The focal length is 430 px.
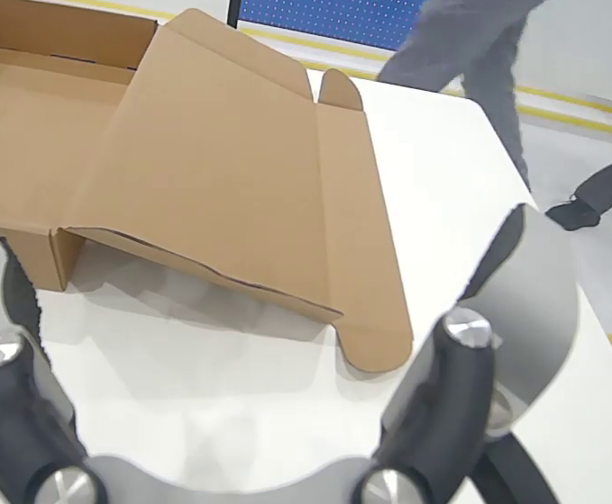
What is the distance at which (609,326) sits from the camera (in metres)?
1.55

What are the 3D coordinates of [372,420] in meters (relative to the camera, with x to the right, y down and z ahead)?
(0.043, 0.111, 0.302)

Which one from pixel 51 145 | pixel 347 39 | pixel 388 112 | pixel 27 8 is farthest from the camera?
pixel 347 39

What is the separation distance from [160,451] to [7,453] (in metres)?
0.21

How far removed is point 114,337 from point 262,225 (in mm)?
134

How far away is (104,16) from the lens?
0.43 meters

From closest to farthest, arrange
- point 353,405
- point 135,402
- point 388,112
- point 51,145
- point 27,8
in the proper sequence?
point 135,402 < point 353,405 < point 51,145 < point 27,8 < point 388,112

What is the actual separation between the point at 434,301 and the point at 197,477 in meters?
0.23

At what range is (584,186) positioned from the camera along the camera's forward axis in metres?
1.73

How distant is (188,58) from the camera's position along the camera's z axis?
42.4 cm

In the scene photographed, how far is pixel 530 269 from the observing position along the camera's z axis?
92 millimetres

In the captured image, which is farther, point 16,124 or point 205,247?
point 16,124

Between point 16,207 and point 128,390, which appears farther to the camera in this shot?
point 16,207

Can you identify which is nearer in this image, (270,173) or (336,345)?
(336,345)

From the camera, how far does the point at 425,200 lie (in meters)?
0.47

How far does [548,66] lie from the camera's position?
2458 millimetres

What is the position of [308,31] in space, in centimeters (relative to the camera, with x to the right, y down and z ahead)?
(2.6, -119.7, 228.4)

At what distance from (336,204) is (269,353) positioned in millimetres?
165

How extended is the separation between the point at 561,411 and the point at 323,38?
235.0 cm

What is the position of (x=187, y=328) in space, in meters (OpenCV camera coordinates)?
(-0.084, 0.055, 0.303)

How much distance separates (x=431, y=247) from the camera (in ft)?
1.39

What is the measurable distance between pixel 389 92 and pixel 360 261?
31.7 cm

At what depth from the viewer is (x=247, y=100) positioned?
43.5 centimetres
